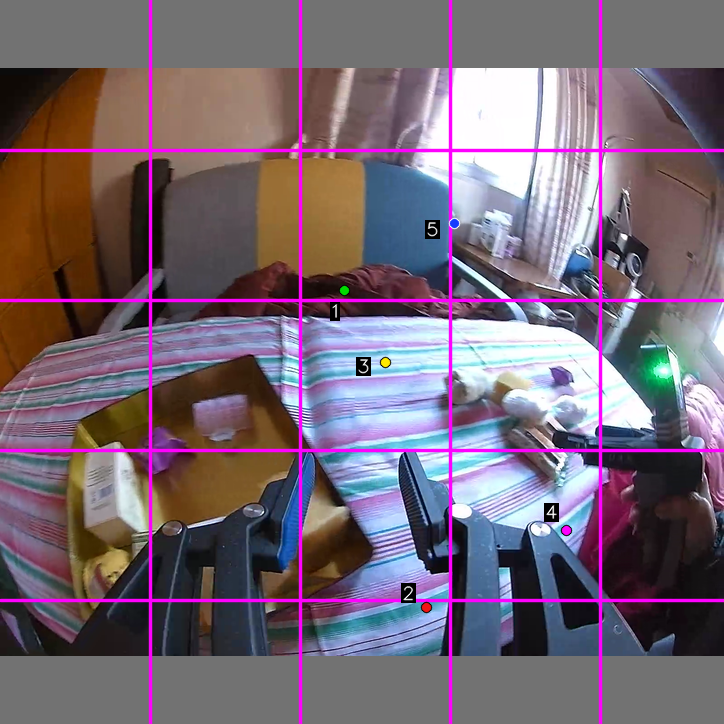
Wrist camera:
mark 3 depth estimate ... 438 mm
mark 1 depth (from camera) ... 619 mm
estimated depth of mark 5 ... 1226 mm
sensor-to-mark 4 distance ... 233 mm
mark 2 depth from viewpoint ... 181 mm
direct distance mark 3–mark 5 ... 1229 mm
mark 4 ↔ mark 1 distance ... 622 mm
